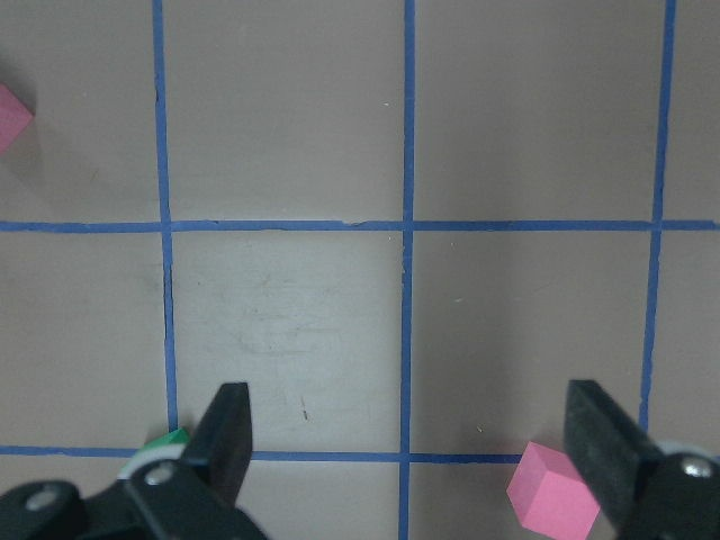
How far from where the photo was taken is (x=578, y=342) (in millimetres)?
518

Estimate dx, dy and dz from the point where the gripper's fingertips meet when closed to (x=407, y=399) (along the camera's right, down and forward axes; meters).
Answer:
(0.027, 0.094, 0.370)

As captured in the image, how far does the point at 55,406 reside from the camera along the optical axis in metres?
0.540

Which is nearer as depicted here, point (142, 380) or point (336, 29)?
point (336, 29)

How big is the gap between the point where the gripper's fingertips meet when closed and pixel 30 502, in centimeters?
9.8

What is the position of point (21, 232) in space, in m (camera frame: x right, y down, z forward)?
(-0.345, -0.036, 0.520)

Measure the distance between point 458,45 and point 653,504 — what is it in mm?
474

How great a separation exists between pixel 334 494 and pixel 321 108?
38.8 centimetres

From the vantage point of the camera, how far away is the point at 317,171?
506 millimetres

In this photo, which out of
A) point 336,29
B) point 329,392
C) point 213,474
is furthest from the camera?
point 329,392

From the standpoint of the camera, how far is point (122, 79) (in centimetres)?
50.1

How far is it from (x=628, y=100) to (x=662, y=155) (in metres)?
0.061

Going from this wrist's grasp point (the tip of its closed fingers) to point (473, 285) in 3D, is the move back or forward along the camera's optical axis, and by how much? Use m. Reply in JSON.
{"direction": "forward", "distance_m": 0.355}

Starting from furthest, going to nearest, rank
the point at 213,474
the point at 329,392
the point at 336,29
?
the point at 329,392
the point at 336,29
the point at 213,474

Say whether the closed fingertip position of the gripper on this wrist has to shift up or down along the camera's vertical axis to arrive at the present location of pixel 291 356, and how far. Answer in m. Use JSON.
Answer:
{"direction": "down", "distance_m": 0.050}

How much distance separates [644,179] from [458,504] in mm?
371

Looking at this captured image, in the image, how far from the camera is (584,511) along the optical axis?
0.474 m

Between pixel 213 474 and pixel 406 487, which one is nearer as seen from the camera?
pixel 213 474

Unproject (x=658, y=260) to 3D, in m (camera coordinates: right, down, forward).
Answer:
(0.280, -0.007, 0.508)

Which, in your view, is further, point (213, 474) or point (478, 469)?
point (478, 469)

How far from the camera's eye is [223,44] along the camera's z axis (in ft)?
1.625

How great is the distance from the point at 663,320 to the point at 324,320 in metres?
0.332

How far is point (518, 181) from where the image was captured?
0.502 meters

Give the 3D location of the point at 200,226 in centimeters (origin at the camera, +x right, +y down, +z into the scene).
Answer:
(-16.5, -4.1, 51.5)

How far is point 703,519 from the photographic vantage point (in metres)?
0.084

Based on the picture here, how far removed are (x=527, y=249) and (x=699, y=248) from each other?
0.542 ft

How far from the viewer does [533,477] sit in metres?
0.492
